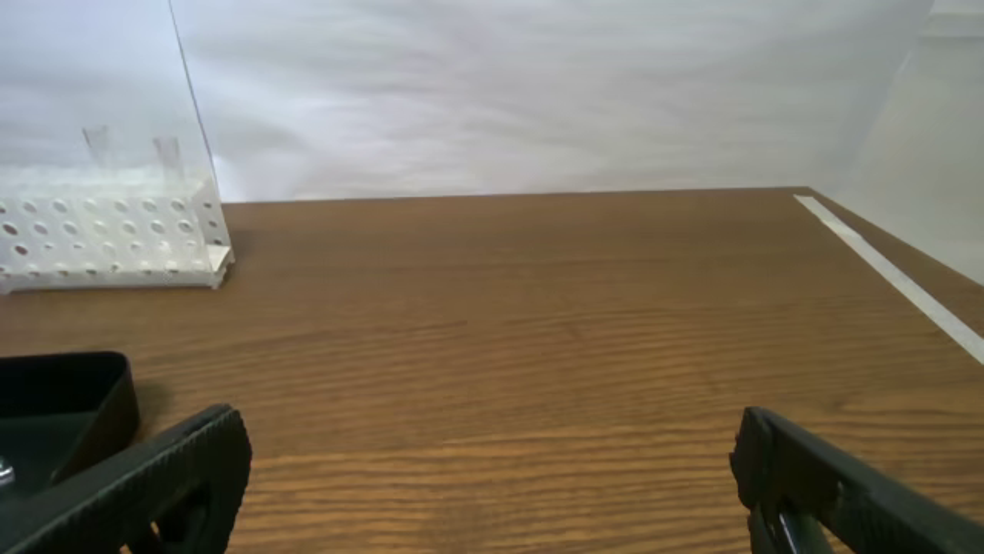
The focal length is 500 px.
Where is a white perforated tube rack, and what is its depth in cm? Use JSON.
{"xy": [100, 230], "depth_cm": 40.9}
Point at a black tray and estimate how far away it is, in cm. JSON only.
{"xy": [69, 416], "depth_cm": 31.2}
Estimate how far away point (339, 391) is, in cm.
34.4
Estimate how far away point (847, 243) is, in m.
0.56
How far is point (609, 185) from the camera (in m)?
0.66
